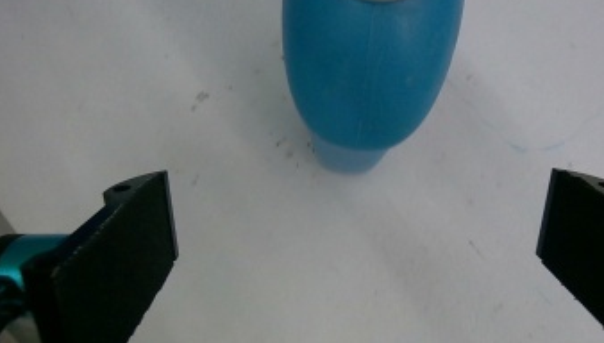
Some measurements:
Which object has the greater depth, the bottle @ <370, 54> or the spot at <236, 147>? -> the spot at <236, 147>
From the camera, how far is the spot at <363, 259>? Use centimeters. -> 26.0 cm
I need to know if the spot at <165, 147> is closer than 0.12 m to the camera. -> no
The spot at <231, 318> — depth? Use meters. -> 0.264 m
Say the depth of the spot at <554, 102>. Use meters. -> 0.256 m
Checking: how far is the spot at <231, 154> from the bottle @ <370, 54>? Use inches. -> 7.3 in
